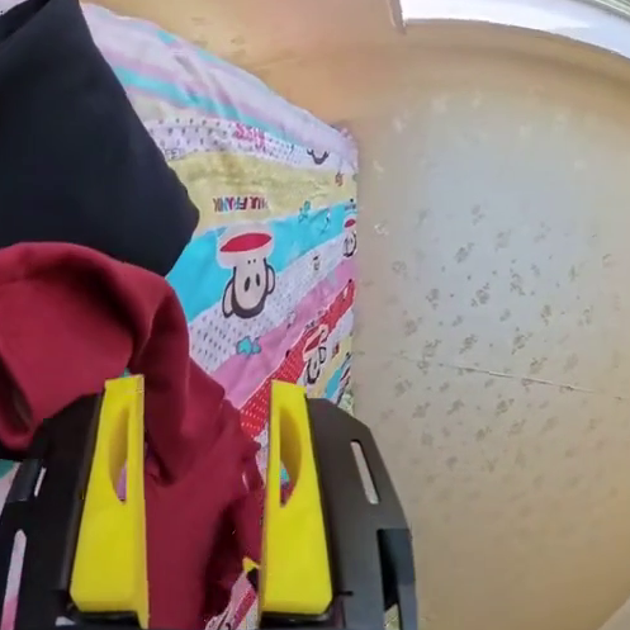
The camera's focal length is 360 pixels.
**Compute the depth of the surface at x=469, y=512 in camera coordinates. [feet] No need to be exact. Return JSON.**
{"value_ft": 5}

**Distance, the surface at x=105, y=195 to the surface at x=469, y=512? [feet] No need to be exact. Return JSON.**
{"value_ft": 6}

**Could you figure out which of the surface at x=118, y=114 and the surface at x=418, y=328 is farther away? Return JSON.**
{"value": "surface at x=418, y=328"}

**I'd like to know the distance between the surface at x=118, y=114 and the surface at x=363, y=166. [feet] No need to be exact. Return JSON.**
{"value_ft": 4}

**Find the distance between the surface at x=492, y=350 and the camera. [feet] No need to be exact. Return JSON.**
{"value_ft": 4}

